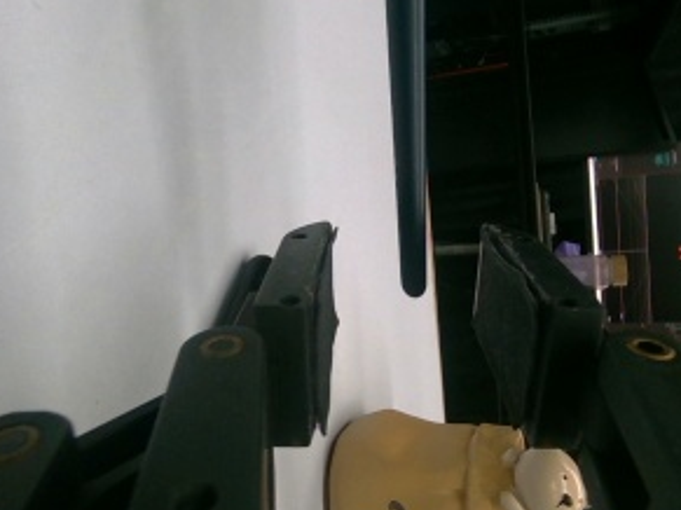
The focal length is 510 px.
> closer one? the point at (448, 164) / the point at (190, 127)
The point at (190, 127).
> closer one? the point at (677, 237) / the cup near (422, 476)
The cup near (422, 476).
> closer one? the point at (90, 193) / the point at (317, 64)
The point at (90, 193).
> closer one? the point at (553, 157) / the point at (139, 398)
The point at (139, 398).
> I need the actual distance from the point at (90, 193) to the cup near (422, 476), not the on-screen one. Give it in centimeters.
About 15.7 cm.
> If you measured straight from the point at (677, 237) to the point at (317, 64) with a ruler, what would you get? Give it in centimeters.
About 149.6 cm.
